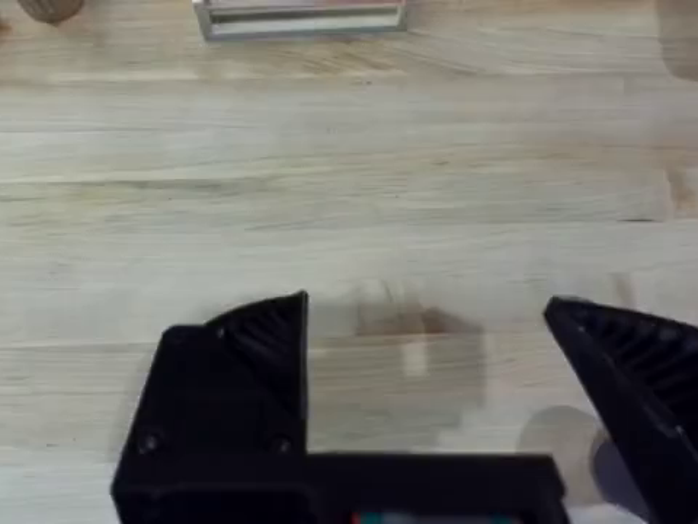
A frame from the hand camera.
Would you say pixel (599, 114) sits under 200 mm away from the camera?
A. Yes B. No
B
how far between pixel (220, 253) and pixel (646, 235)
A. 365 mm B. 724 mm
A
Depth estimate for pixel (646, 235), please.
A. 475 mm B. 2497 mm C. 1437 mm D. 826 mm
A
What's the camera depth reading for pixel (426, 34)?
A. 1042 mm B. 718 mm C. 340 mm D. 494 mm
D
